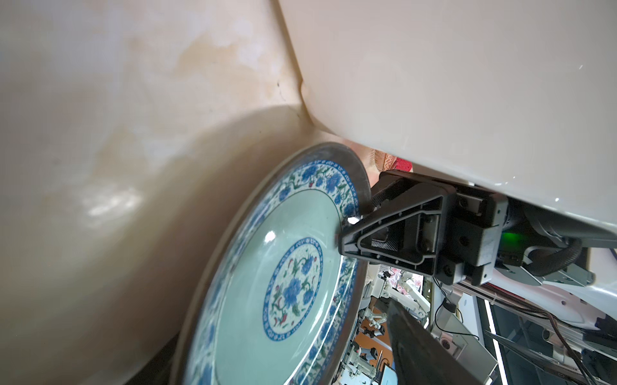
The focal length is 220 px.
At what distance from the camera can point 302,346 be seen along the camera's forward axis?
148 millimetres

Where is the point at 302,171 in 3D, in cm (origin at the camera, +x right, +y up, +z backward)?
(-0.1, 0.7, -10.2)

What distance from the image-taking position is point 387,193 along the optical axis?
183 mm

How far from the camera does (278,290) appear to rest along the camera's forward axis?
116 millimetres

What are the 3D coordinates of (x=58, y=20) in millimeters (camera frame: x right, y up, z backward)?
(-41, 26, -36)

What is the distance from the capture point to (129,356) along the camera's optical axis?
69 millimetres

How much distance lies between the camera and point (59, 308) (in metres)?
0.05

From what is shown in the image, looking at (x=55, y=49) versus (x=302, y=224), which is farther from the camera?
(x=302, y=224)

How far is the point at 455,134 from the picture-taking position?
0.205ft

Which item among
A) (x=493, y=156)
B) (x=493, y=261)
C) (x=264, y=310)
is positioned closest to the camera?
(x=493, y=156)

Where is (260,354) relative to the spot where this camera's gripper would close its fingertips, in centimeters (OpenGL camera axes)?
(-2.1, -3.0, -1.8)

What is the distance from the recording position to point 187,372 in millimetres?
61

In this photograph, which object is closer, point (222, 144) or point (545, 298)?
point (222, 144)

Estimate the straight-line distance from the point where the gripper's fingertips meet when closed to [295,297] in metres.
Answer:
0.04

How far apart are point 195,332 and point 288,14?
3.65 inches

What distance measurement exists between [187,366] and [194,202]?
1.74 inches

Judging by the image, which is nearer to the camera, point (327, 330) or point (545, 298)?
point (327, 330)

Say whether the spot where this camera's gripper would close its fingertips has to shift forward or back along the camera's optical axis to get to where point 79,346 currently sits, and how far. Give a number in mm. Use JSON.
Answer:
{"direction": "back", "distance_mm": 39}

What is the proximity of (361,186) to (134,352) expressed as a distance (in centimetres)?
13.8

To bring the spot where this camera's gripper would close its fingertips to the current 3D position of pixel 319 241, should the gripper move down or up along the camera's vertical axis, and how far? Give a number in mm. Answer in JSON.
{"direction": "up", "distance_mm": 19}

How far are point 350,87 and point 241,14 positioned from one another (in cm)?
3.8

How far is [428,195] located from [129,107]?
0.546 ft

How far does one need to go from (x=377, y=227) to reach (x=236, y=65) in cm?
12.9

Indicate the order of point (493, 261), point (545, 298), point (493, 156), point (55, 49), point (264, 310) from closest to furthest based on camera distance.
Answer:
point (55, 49), point (493, 156), point (264, 310), point (493, 261), point (545, 298)

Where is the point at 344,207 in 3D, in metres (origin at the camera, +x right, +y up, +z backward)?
(0.028, -0.012, -0.150)

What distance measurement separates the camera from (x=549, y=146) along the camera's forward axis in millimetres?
52

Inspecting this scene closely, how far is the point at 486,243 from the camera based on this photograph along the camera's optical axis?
14.5 centimetres
